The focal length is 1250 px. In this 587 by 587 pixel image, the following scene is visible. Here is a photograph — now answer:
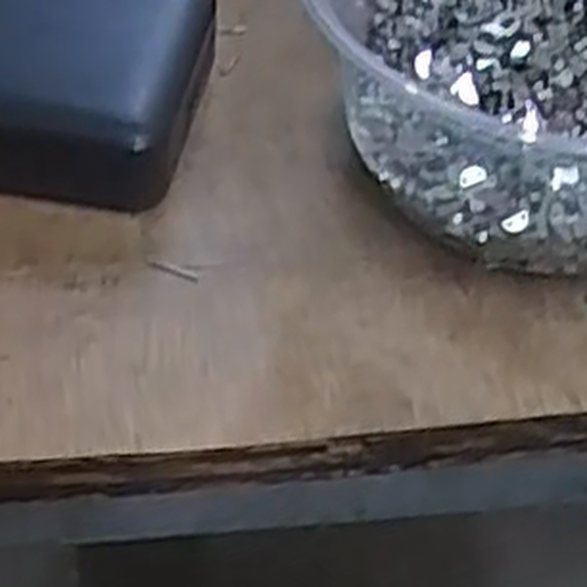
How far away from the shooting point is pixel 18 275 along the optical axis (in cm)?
29.7

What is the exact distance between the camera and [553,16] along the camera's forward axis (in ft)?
1.048

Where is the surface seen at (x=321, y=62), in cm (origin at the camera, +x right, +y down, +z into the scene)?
(0.8, -6.6, 36.2)

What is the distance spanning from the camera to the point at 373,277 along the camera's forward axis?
0.992ft

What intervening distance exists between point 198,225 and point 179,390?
56 millimetres

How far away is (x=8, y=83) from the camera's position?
1.022 ft

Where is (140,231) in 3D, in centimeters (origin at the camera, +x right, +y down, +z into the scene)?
(-3.7, -1.5, 30.8)

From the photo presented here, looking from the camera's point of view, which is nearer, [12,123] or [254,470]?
[254,470]

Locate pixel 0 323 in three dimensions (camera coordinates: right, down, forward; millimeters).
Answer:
(-66, 7, 285)

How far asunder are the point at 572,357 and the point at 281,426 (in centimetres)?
7.2

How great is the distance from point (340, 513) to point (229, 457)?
2.61 inches

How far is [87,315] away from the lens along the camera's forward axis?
0.289 meters

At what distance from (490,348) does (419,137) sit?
5.7cm

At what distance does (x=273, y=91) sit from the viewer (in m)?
0.358

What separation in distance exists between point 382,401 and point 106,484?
62 millimetres

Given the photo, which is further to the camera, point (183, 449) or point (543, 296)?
point (543, 296)

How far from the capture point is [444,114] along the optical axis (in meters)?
0.312

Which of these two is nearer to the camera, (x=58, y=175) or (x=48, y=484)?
(x=48, y=484)

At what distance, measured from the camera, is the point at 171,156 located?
317 millimetres

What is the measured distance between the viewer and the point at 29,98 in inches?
12.17

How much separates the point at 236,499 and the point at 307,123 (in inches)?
4.14
